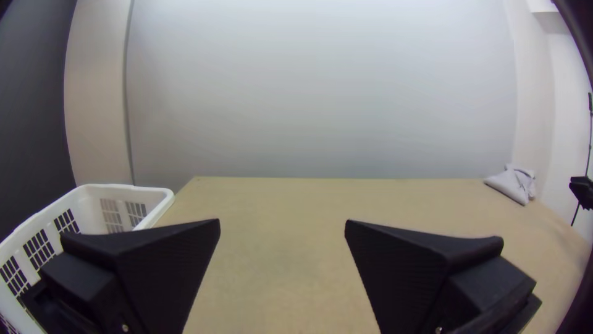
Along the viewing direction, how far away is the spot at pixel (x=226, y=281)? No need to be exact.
Around 21 centimetres.
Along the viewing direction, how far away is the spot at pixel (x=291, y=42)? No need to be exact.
Around 56 centimetres.
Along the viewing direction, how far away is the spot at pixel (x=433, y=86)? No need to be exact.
Around 58 centimetres.
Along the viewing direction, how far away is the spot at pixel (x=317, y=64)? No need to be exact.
Around 58 centimetres.
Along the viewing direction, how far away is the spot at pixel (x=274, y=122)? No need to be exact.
Around 65 centimetres.
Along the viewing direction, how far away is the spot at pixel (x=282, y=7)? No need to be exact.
Around 52 centimetres.
